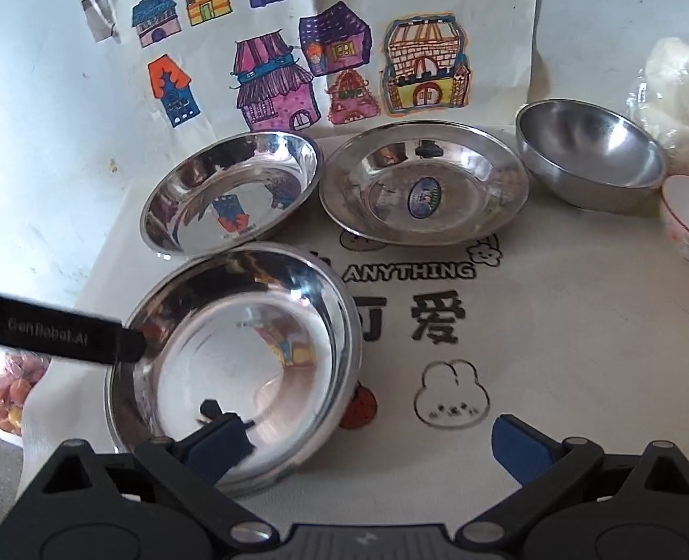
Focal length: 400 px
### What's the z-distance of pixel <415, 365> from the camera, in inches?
8.5

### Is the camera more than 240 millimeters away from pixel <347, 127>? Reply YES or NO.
YES

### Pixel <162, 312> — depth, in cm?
25.4

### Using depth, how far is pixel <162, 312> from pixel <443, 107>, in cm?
30.6

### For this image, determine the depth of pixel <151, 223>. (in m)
0.307

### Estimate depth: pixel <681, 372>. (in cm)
17.1

